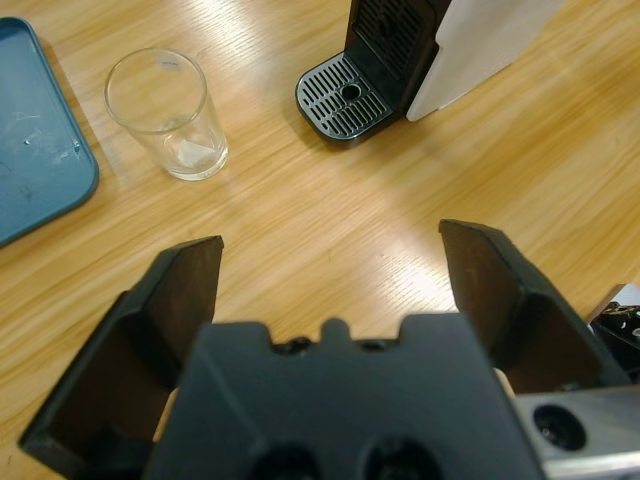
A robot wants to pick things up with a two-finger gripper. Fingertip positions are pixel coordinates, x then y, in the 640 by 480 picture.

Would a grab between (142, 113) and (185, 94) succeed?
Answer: No

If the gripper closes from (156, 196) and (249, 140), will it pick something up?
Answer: No

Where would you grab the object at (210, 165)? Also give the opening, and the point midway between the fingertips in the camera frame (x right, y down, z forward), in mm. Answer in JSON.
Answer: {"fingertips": [[111, 129], [212, 78]], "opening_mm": 90, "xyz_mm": [-132, -126, 238]}

